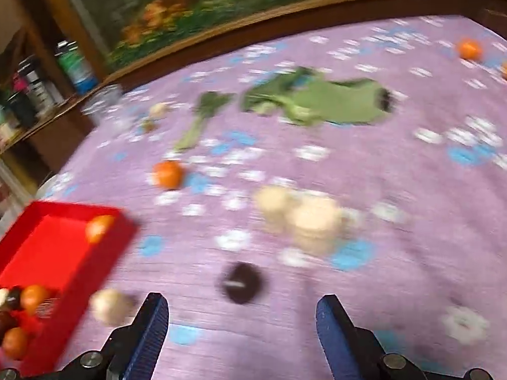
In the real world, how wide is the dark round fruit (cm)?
2.8 cm
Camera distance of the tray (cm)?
37.1 cm
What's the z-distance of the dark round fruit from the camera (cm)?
19.3 cm
